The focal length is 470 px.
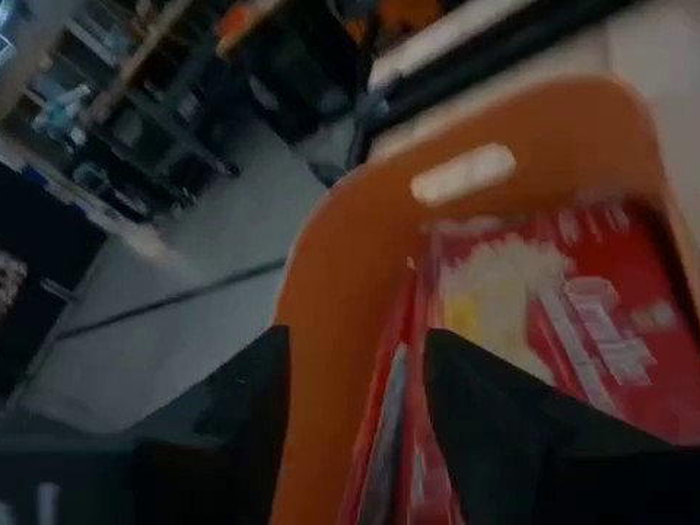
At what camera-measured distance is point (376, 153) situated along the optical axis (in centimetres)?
54.8

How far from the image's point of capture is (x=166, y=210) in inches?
162.99

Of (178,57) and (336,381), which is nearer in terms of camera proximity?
(336,381)

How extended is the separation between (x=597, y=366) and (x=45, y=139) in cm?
450.1

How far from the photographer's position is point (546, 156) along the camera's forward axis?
245 mm

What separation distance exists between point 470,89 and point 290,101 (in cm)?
276.6

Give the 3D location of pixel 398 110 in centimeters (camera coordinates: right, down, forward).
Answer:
(5.4, -17.2, 54.0)

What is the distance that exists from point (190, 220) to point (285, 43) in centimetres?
160.9

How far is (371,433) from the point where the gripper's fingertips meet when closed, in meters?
0.118

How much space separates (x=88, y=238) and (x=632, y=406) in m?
4.584

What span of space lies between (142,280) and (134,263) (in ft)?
1.634

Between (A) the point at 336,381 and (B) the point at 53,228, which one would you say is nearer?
(A) the point at 336,381

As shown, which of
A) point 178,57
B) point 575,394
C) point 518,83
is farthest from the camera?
point 178,57

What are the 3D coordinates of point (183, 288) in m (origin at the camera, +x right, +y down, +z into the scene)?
(-1.098, 0.167, 3.037)

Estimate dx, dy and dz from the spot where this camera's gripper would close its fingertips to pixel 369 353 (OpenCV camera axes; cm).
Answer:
(0.8, 3.6, 18.2)

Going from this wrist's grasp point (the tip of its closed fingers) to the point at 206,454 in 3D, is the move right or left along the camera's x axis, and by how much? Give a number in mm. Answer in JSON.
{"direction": "left", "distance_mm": 19}

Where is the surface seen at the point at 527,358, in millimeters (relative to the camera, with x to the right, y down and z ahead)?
(66, 36, 181)

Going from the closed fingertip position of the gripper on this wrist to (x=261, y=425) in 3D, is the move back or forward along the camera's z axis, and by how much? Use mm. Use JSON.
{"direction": "back", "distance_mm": 40}

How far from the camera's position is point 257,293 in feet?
7.789

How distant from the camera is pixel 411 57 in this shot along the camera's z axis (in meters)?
0.602

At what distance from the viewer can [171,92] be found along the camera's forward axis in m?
3.405

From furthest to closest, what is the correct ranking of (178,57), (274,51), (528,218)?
1. (178,57)
2. (274,51)
3. (528,218)

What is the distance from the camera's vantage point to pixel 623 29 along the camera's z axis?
38.9cm

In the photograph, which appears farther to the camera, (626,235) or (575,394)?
(626,235)

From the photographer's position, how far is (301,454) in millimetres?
232

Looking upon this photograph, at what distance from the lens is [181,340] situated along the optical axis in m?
2.605
